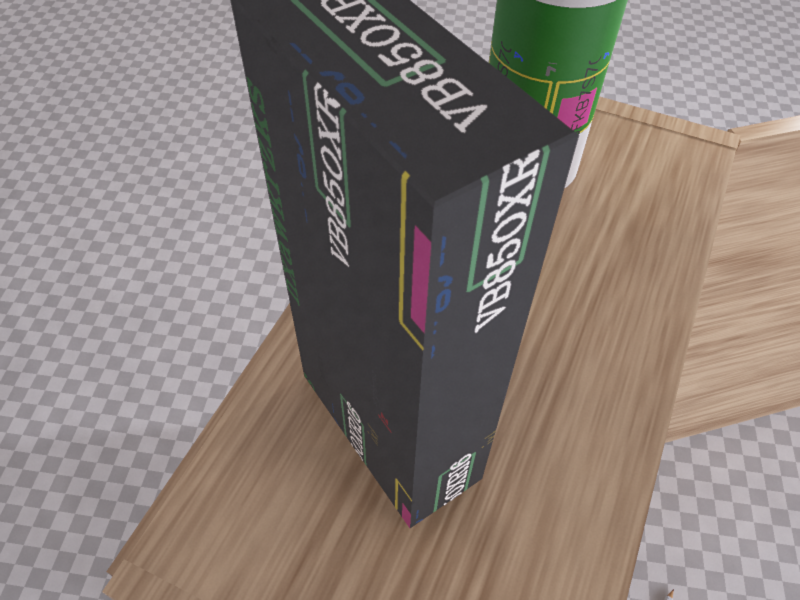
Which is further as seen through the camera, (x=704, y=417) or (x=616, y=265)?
(x=704, y=417)

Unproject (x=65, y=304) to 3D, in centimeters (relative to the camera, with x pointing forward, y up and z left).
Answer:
(96.5, -0.6, 46.7)

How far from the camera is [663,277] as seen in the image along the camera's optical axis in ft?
1.177

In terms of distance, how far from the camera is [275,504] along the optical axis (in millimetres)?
285

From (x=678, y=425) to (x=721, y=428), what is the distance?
0.094 m

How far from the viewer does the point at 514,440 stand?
0.303 metres

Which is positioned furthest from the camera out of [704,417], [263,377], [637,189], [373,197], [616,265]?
[704,417]

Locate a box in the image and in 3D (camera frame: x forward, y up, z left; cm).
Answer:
[402, 226], at (14.6, 1.6, -0.1)

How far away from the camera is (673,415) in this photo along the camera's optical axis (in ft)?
2.555

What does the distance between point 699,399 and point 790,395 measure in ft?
0.530

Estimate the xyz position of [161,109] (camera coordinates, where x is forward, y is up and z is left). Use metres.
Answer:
(1.217, 0.335, 0.420)

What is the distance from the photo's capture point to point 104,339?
932mm

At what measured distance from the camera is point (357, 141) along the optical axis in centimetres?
14.6

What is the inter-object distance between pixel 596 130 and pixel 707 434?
0.574 metres

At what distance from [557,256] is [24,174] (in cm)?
103.5

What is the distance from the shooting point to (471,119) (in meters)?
0.144

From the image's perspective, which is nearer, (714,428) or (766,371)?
(766,371)

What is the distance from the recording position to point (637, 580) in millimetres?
756
